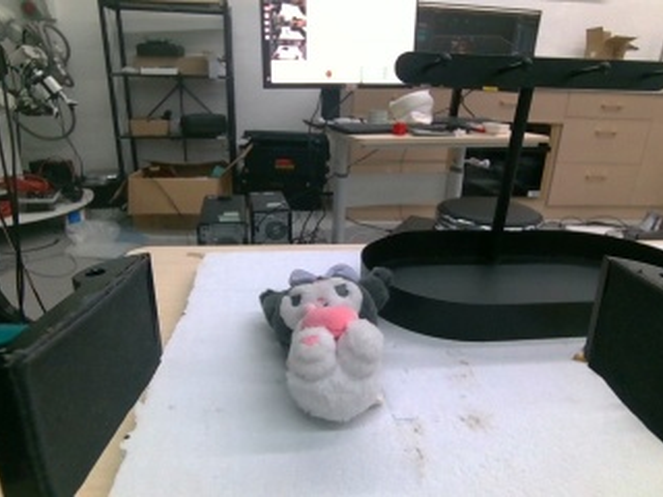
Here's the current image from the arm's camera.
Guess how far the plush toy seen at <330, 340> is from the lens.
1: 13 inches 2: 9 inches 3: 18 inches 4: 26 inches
2
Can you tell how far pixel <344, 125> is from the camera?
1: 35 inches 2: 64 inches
2
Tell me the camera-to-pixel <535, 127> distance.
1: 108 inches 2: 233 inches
1
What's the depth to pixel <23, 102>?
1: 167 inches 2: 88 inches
2
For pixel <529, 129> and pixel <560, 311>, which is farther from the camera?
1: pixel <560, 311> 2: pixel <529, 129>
2
